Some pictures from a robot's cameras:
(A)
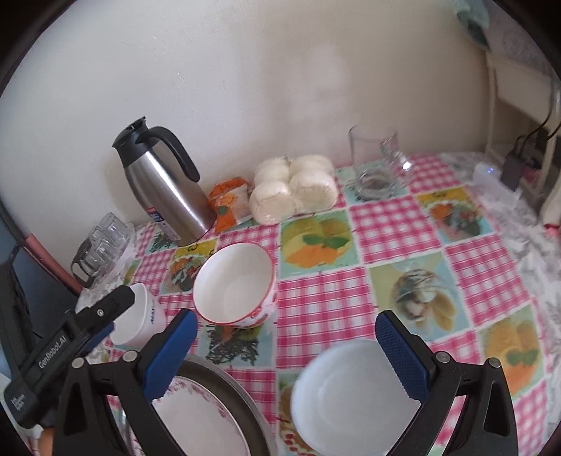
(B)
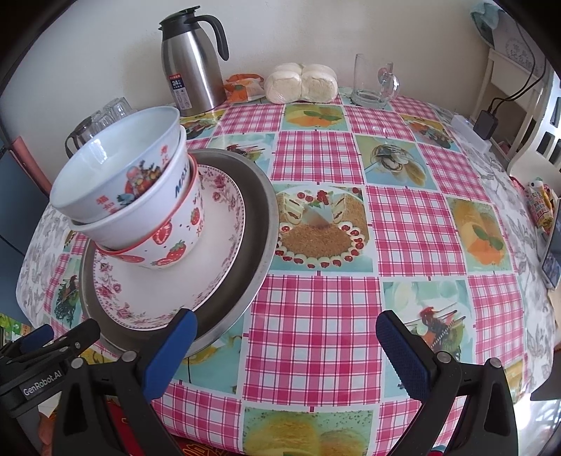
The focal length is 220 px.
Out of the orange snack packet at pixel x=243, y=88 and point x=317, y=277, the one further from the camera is the orange snack packet at pixel x=243, y=88.
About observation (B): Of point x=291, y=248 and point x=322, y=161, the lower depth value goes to point x=291, y=248.
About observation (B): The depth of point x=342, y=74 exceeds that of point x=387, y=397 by 284 mm.
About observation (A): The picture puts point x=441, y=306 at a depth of 204 mm.
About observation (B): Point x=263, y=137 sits 324 mm from the camera.
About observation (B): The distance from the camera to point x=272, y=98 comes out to 367 mm.
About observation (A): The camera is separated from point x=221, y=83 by 332 mm.
